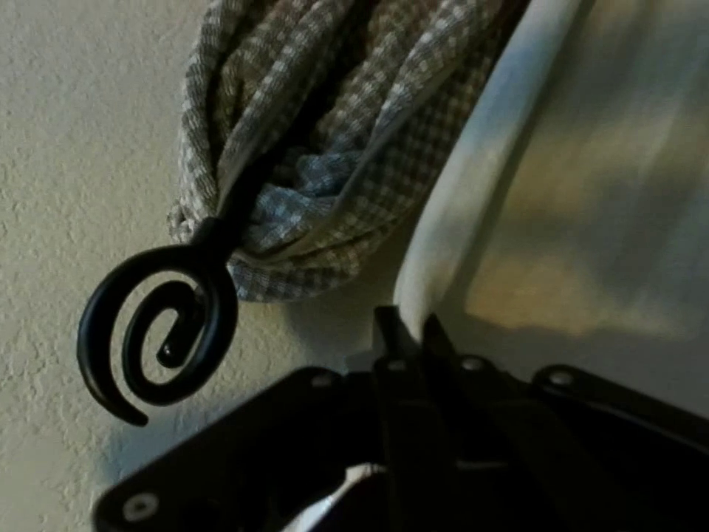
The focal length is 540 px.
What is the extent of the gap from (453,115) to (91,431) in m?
0.232

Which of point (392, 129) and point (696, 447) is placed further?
point (392, 129)

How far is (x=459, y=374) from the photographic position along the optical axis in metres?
0.126

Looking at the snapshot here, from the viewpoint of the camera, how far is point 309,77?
0.250 metres

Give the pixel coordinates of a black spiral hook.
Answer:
(159, 333)

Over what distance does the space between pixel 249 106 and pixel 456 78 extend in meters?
0.098

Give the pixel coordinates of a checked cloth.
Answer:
(307, 215)

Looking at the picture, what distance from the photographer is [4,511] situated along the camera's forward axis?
0.788 ft

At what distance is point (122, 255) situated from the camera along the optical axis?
0.283m

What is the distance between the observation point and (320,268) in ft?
0.796

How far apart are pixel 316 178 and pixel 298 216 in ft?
0.079

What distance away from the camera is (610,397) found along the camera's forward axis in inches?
4.63

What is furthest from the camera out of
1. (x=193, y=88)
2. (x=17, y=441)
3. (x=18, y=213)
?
(x=18, y=213)

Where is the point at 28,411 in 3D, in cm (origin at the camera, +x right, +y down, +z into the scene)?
(-15.9, 7.1, 25.3)

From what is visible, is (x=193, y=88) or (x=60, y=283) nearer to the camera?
(x=193, y=88)

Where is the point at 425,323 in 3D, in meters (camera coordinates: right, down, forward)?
(0.020, 0.016, 0.155)

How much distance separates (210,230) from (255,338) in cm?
8.7

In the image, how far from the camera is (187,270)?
8.00 inches

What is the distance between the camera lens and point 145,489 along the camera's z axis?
0.085 metres
